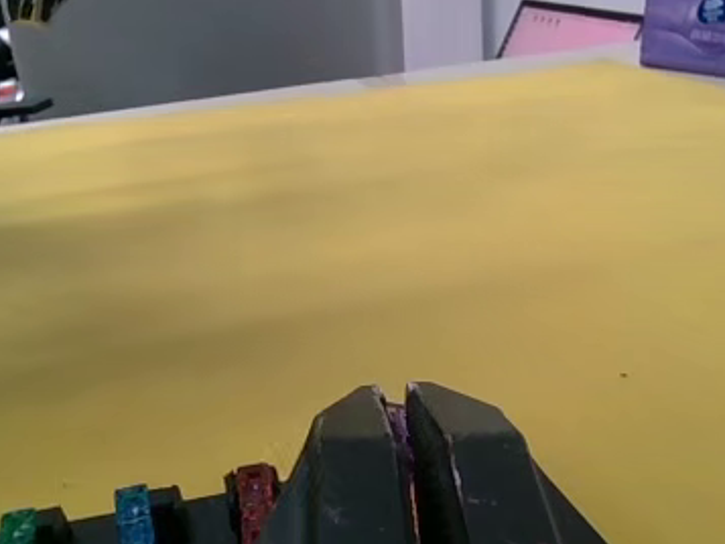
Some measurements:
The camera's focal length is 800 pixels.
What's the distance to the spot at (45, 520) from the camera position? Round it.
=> approximately 11 cm
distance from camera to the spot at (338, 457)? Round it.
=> approximately 8 cm
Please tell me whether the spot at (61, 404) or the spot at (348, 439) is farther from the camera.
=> the spot at (61, 404)
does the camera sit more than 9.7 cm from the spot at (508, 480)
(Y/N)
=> N
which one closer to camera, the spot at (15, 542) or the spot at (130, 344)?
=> the spot at (15, 542)
